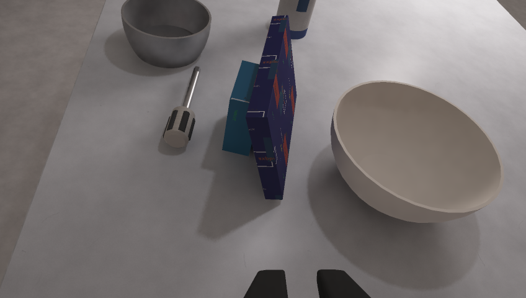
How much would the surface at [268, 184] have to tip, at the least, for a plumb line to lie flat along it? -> 0 deg
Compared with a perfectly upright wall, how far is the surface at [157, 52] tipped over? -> 10 deg
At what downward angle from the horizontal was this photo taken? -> 48 deg
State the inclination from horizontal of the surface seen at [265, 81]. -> 19 deg
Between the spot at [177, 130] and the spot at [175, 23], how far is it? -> 23 centimetres
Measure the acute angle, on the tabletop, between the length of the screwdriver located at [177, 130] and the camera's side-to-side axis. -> 86 deg
